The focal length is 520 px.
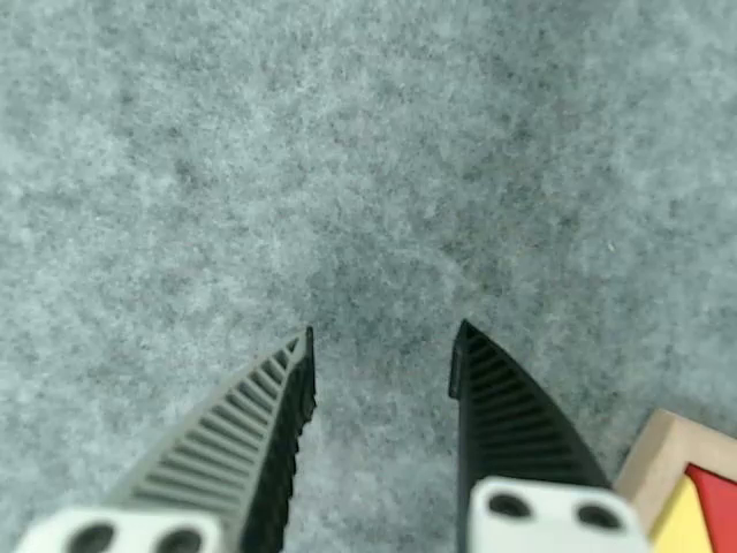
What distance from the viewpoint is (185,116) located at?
0.12m

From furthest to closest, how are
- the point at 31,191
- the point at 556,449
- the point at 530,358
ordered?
the point at 530,358 > the point at 31,191 > the point at 556,449

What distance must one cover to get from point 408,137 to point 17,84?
0.09 metres

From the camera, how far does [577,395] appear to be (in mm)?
144

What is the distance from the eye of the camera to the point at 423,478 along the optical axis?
0.466 feet

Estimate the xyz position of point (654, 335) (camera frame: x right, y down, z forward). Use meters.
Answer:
(0.079, 0.016, 0.144)

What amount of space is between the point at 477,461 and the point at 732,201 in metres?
0.11

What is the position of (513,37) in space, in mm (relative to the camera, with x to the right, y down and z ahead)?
(35, -58, 127)

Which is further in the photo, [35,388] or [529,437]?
[35,388]

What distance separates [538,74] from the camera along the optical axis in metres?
0.13

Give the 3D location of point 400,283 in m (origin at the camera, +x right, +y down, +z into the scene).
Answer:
(0.008, 0.002, 0.133)

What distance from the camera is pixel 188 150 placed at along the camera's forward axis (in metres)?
0.12

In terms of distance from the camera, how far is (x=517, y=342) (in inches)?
5.49

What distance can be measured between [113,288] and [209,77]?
54 mm

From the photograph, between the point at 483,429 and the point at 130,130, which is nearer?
the point at 483,429

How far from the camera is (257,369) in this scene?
0.11 meters

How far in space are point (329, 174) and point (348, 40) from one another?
0.03 m

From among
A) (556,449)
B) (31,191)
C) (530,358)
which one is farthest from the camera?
(530,358)

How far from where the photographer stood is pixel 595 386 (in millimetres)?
145

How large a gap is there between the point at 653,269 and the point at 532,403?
0.07 meters

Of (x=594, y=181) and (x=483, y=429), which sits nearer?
(x=483, y=429)

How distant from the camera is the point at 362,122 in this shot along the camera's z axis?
0.413ft
